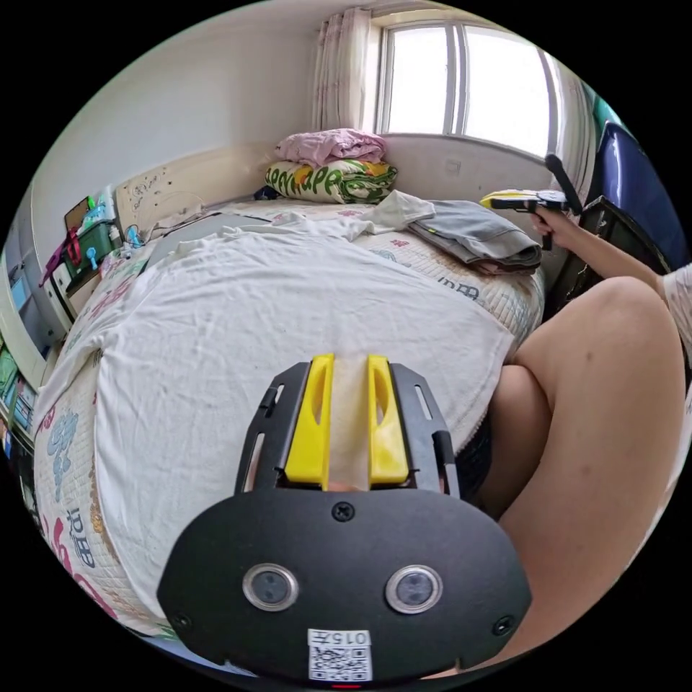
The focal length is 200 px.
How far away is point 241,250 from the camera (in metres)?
0.404

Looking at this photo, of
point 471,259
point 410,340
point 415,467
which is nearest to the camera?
point 415,467

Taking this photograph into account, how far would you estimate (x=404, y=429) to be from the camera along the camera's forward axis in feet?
0.249

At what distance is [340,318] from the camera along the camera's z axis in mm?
240

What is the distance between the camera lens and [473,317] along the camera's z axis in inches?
10.43

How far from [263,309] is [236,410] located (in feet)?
0.464

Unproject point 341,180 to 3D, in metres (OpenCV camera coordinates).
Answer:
(-0.053, -1.089, 1.004)

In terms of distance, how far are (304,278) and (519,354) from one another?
34.3cm

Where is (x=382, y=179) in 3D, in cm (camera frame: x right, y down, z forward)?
(24.2, -128.0, 116.1)

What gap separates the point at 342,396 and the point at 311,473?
0.117 m

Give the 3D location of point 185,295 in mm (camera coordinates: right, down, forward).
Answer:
(-294, -104, 283)

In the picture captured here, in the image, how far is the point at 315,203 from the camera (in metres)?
1.118

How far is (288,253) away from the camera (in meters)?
0.370

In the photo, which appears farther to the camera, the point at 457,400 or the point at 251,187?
the point at 251,187

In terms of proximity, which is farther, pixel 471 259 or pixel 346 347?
pixel 471 259

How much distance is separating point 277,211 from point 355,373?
1.142 metres

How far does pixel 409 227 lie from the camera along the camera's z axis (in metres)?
0.593

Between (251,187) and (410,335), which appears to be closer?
(410,335)

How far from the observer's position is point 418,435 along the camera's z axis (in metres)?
0.073

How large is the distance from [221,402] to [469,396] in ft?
0.803

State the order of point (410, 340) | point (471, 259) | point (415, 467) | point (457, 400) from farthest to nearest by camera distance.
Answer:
point (471, 259), point (410, 340), point (457, 400), point (415, 467)

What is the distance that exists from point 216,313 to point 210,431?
0.567ft

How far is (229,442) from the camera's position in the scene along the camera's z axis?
14.1 cm
